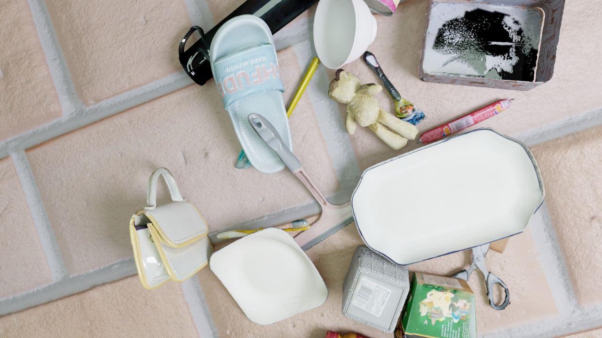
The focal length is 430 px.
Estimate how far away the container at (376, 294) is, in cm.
65.4
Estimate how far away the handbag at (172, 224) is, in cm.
68.1
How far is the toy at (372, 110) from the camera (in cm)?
66.7
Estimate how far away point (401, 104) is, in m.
0.668
